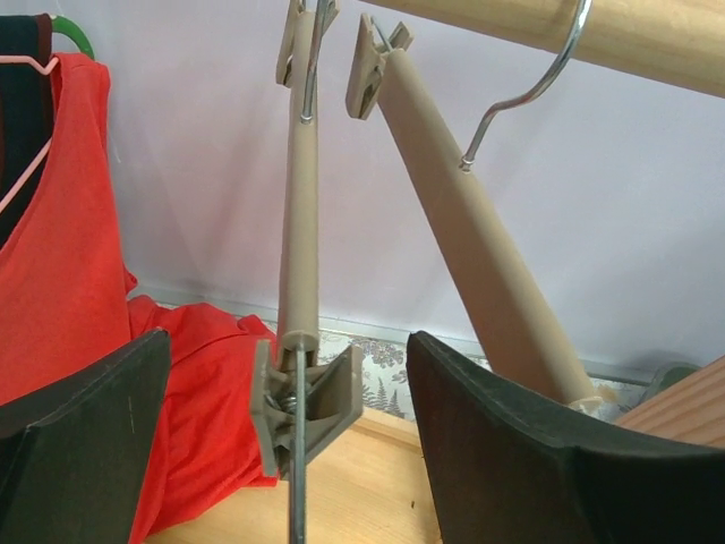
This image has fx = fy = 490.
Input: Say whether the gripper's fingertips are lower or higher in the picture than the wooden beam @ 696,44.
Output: lower
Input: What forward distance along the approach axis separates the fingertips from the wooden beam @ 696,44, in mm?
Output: 57
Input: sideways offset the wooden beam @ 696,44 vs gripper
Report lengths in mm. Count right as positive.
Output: +115
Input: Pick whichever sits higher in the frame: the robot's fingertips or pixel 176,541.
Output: the robot's fingertips
